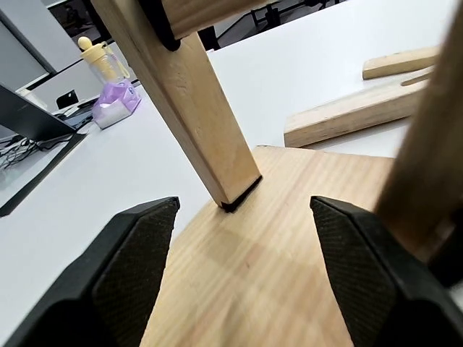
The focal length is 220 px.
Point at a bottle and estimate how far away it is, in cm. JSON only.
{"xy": [105, 64], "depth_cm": 66.0}
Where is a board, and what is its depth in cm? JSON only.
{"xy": [247, 283], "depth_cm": 12.6}
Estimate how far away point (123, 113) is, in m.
0.523
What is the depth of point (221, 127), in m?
0.149
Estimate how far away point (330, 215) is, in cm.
7.9
